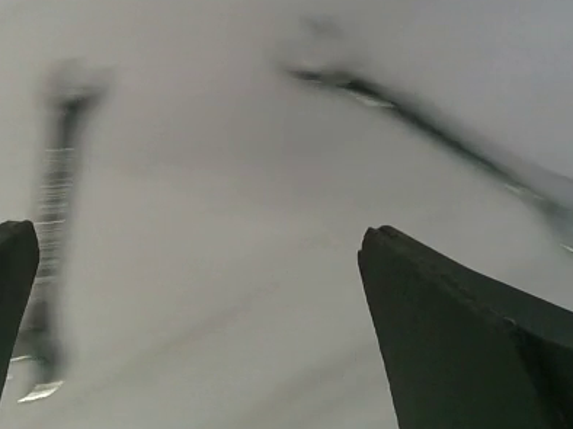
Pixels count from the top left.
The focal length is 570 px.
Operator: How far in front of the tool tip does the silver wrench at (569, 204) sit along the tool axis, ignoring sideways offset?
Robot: around 0.064 m
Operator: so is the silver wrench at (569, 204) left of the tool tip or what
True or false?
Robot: false
